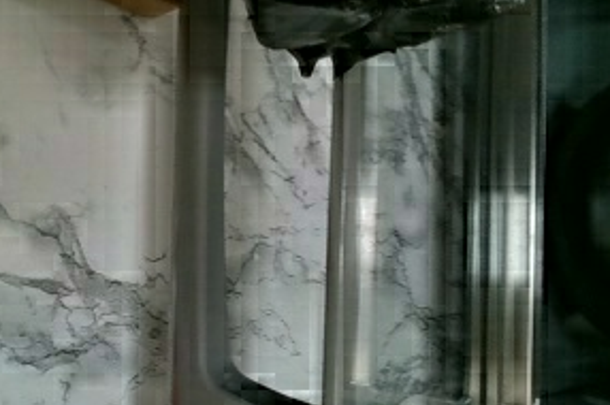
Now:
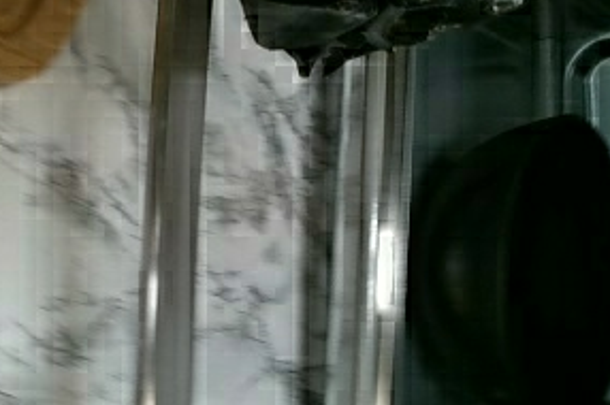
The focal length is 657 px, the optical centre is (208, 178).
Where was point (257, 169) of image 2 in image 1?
[394, 109]
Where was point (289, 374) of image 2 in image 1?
[428, 320]
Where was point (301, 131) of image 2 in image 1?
[432, 70]
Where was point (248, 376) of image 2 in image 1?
[393, 321]
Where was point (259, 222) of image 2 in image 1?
[397, 164]
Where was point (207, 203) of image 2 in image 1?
hidden
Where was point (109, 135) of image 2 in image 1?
[251, 69]
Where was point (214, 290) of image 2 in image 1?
hidden
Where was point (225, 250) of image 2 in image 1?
hidden
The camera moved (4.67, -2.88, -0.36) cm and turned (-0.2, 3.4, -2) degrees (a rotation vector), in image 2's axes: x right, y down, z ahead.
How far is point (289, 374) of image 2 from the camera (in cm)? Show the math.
Match in image 1: (428, 320)
Lens distortion: small
With the camera's turn undone = (428, 320) rotated by (0.2, -3.4, 2) degrees = (380, 322)
Disparity in x = 380 − 289 = 91 px
Pixels from centre = 380 − 208 = 172 px
Depth = (focal length × move right − pixels from centre × move ahead) ÷ disparity = (657 × 4.67 − 172 × (-0.36)) ÷ 91 = (3068.19 − (-61.92)) ÷ 91 = 3130.11 ÷ 91 = 34.4 cm
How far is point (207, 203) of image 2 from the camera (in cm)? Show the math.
Match in image 1: hidden, so can't triangulate
Estimated depth ≈ 32.4 cm
